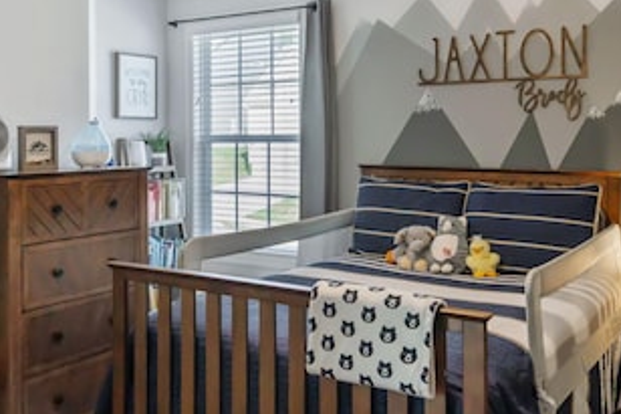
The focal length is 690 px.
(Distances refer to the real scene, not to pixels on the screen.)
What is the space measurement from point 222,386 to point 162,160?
8.15 feet

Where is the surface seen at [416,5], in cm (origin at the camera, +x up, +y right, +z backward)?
(111, 58, -371)

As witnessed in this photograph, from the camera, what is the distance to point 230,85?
14.5 feet

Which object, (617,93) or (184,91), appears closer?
(617,93)

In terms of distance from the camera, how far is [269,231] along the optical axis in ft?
10.4

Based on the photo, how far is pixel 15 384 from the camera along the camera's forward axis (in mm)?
2722

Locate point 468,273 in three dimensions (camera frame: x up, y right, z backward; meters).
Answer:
(-0.28, 0.69, -3.13)

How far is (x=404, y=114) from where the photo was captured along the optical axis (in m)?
3.80

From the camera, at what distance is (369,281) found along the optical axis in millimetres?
2935

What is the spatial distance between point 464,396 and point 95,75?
3128 mm

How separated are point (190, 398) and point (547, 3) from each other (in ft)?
8.13

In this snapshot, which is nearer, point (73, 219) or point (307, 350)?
point (307, 350)

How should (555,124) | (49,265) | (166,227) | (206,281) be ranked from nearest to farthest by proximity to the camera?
(206,281)
(49,265)
(555,124)
(166,227)

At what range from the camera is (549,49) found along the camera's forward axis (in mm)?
3362

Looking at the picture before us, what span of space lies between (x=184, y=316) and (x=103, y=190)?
100cm

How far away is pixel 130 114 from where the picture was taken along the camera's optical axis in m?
4.31

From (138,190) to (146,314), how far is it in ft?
3.07

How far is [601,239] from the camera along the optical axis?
291 centimetres

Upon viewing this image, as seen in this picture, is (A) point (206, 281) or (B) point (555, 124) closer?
(A) point (206, 281)

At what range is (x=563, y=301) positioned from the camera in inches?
99.7

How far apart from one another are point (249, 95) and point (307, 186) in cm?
77

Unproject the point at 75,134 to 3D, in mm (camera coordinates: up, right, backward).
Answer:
(372, -1198, -3421)

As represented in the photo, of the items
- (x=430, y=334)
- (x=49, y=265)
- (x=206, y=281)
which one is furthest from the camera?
(x=49, y=265)
